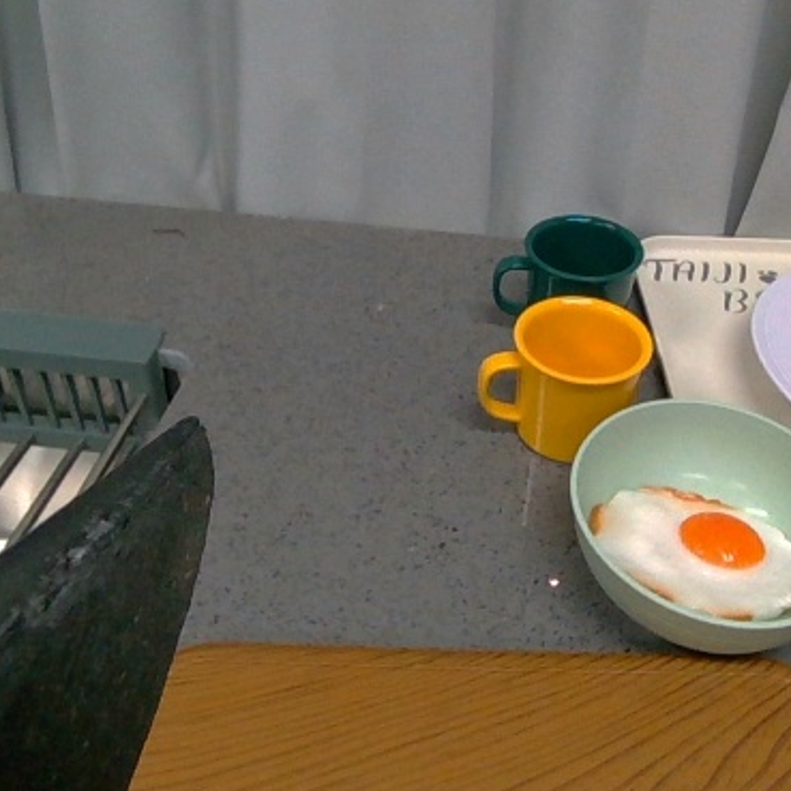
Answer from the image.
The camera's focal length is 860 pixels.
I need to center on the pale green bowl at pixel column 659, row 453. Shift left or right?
Right

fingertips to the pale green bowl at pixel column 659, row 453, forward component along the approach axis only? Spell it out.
Twenty-seven centimetres

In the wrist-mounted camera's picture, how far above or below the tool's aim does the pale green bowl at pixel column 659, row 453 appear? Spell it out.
Down twenty-three centimetres

